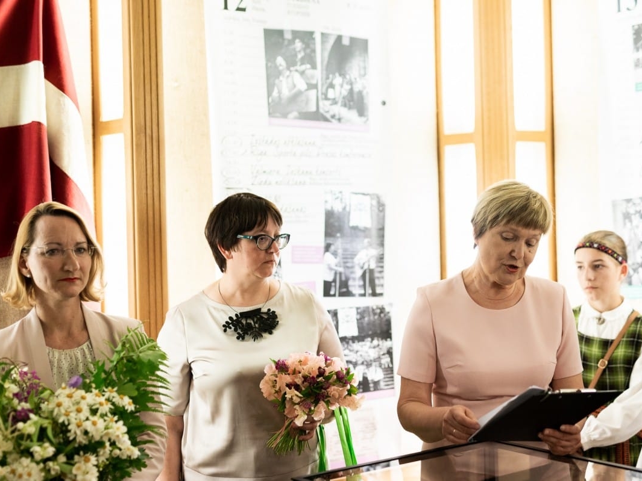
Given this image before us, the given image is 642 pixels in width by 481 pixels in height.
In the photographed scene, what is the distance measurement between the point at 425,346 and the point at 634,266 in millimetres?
2428

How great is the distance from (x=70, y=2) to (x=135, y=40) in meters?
0.38

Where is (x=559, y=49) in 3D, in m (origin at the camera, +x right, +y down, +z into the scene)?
(1.50, -1.21, 4.81)

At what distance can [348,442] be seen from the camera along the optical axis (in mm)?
2754

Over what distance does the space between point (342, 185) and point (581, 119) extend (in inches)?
62.4

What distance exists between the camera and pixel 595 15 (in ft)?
15.6

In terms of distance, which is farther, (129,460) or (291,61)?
(291,61)

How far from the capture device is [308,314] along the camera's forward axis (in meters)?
3.00

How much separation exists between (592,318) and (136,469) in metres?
2.73

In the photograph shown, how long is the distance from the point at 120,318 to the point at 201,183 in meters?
1.44

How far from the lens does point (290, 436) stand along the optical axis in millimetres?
2694

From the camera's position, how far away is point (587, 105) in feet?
15.6

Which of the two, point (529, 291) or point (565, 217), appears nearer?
point (529, 291)

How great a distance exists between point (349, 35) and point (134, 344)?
295 cm

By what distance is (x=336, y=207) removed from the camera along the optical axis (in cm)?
444

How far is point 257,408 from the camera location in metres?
2.81

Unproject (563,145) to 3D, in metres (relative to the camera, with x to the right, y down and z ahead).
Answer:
(1.53, -0.60, 4.83)

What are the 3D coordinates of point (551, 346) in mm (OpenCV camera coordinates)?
(847, 390, 2812)

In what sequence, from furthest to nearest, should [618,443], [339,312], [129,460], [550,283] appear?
[339,312] → [618,443] → [550,283] → [129,460]

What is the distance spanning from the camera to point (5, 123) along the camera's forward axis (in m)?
3.35

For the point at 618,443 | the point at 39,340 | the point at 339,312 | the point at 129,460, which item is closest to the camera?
the point at 129,460

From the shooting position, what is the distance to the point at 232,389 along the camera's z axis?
9.16 feet
